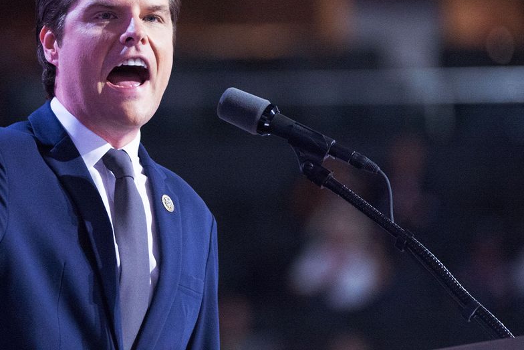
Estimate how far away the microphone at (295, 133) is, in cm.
706.6
